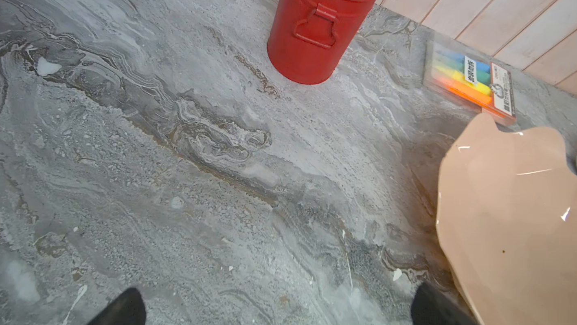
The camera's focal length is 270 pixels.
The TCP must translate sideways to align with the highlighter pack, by 27.3 centimetres to the right.
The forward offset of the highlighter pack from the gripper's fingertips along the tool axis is 31.8 centimetres.
